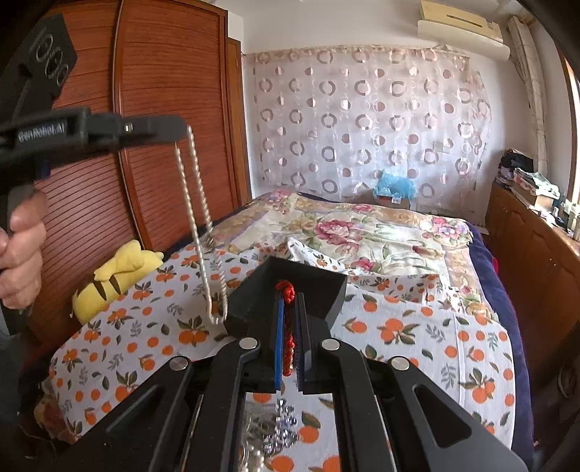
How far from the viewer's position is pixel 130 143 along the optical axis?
99mm

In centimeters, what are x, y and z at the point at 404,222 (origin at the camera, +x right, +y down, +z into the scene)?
(66.3, -12.9, 116.3)

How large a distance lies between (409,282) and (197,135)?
1.179 meters

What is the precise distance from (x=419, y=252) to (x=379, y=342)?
2.672ft

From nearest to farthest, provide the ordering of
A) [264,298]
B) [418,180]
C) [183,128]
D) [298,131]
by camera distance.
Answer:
[183,128] → [264,298] → [418,180] → [298,131]

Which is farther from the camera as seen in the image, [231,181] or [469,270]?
[231,181]

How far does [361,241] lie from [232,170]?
2.934 ft

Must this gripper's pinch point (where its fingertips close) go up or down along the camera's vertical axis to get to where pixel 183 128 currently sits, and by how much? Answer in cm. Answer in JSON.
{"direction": "up", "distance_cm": 11.0}

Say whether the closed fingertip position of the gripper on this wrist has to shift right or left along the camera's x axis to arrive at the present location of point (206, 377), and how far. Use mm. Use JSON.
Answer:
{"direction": "left", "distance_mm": 31}

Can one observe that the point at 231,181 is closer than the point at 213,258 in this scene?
No

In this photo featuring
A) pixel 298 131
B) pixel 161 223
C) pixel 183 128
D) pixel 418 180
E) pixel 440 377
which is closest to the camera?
pixel 183 128

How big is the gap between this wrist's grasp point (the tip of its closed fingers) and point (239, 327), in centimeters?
15.5

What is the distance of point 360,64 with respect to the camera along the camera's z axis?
1386mm

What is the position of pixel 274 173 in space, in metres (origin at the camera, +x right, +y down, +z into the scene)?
(-0.145, -0.746, 2.270)

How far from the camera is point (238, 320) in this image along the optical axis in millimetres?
246

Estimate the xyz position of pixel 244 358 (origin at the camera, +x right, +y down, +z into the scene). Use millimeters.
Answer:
(-16, 41, 73)

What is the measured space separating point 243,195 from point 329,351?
1.507m

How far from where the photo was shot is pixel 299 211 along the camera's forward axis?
1.374 m

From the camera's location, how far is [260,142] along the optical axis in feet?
7.061

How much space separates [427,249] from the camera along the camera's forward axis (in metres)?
0.905

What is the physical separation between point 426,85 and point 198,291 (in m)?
2.113

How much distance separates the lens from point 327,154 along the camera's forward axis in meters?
1.950

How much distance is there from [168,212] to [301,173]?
149.3cm

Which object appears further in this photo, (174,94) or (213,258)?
(174,94)

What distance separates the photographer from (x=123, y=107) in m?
0.580

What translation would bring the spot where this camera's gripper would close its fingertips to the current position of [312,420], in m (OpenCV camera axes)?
(0.023, 0.146, 0.051)

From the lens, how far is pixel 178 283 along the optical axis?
390 mm
